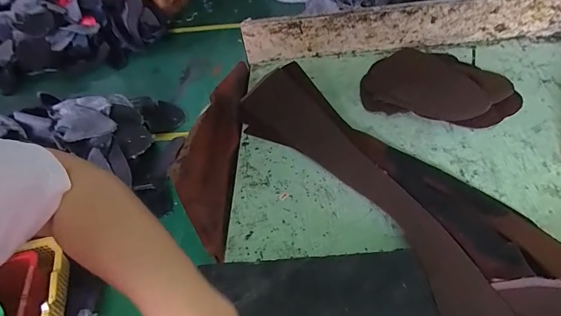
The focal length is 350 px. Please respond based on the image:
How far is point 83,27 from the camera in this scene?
2.144 metres

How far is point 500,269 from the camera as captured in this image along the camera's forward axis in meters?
0.288

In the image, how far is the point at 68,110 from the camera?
54.68 inches

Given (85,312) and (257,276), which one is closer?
(257,276)

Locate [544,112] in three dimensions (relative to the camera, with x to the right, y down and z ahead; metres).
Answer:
(0.341, -0.059, 0.449)

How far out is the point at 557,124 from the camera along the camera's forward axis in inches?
16.99

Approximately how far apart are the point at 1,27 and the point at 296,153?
245.7 centimetres

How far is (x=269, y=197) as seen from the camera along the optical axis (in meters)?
0.413

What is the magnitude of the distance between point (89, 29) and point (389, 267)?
7.785 feet

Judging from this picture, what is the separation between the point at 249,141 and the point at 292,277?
0.706 ft

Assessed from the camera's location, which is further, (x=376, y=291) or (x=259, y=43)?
(x=259, y=43)

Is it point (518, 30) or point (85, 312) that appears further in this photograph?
point (85, 312)

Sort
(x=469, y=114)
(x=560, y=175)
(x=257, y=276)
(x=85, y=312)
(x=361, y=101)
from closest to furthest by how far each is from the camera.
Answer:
(x=257, y=276) < (x=560, y=175) < (x=469, y=114) < (x=361, y=101) < (x=85, y=312)

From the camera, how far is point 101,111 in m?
1.421

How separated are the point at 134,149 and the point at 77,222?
3.923 ft

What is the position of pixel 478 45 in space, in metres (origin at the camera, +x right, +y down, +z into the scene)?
(0.321, -0.182, 0.562)

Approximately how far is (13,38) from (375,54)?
2.385m

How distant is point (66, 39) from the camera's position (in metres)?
2.106

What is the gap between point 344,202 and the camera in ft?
1.295

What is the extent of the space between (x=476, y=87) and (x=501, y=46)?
14.3 cm

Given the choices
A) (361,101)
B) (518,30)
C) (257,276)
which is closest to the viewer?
(257,276)

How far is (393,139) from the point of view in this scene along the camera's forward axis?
0.449 m

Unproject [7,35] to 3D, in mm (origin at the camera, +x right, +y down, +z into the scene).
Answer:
(-1643, -737, 2094)
